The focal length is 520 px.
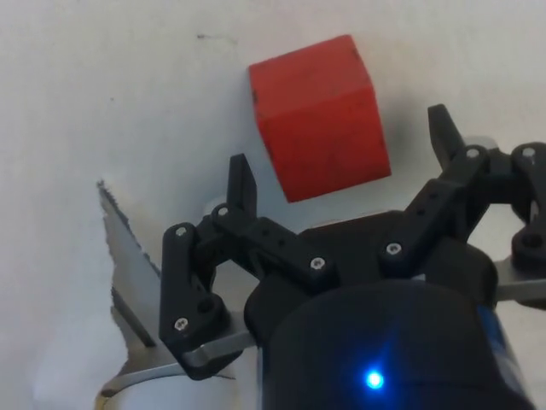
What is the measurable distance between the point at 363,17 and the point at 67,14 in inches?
5.06

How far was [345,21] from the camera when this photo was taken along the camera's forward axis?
23.5 centimetres

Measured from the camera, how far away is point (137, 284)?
345 mm

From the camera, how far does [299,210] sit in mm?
308

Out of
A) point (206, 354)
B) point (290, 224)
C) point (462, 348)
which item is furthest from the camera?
point (290, 224)

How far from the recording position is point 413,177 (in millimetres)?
297

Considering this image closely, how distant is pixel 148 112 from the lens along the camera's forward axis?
0.258 meters

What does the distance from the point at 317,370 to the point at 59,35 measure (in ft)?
0.639

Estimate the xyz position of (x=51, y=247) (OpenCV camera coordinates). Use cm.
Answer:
(-13.3, 2.0, 31.3)

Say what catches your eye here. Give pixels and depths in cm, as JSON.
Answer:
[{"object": "cube", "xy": [319, 116], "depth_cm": 20.8}]

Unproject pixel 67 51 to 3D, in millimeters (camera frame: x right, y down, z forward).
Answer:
(-93, -73, 235)

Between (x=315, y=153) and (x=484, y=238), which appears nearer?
(x=315, y=153)

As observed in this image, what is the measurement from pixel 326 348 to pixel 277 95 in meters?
0.133

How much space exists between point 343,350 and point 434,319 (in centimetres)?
2.0

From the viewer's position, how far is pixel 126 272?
33.6cm

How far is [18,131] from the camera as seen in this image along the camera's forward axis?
0.259m

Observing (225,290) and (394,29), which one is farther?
(225,290)

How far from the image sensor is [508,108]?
272mm
